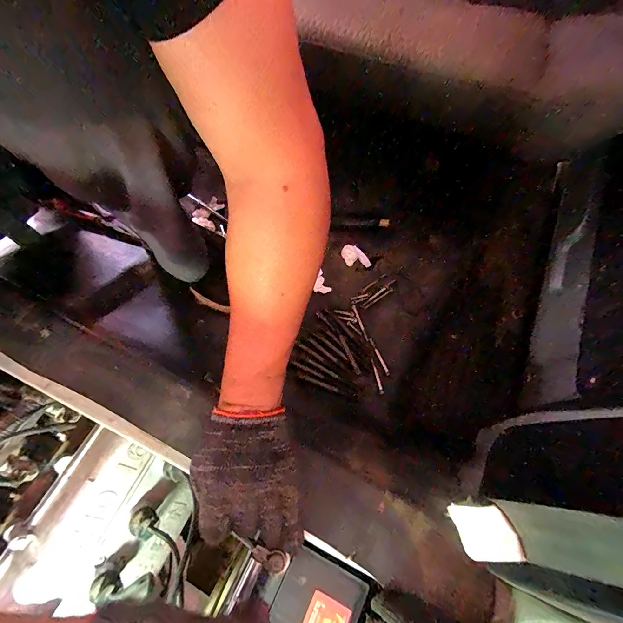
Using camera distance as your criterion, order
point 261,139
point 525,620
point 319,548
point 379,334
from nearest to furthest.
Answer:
1. point 261,139
2. point 525,620
3. point 319,548
4. point 379,334

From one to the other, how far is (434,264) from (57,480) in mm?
625

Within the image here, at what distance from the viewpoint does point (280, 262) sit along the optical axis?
0.823 feet

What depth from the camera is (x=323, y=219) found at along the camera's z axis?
0.260 meters

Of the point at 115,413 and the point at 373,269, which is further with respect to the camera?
the point at 373,269

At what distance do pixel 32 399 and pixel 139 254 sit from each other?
0.929ft

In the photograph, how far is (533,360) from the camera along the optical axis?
45.0 centimetres

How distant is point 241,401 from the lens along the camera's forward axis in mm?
308

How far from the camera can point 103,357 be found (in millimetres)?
383

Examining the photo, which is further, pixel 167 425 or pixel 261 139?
pixel 167 425

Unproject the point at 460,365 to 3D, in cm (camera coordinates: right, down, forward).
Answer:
(24.0, 8.7, 51.0)

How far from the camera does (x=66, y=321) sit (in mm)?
409

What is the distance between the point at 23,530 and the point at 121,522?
10.1 cm

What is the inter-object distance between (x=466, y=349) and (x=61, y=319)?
0.585m

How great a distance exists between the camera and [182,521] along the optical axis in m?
0.488

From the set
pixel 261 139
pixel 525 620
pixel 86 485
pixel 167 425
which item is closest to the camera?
pixel 261 139

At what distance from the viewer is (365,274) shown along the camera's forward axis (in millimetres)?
580

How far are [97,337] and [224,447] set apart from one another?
239 mm

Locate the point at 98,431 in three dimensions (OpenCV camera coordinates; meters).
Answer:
(-0.279, 0.157, 0.414)

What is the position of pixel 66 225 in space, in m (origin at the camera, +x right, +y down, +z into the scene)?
(-0.441, -0.154, 0.569)

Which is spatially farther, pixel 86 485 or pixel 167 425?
pixel 86 485

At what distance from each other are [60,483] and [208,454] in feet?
0.855

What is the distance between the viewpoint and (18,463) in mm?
391
